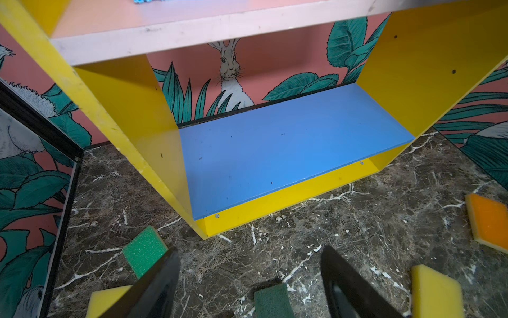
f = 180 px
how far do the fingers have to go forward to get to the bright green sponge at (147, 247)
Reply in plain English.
203mm.

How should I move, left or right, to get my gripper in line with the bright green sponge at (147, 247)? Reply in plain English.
The answer is left.

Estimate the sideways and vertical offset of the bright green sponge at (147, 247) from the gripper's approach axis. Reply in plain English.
Move the gripper 219mm to the left and 259mm down.

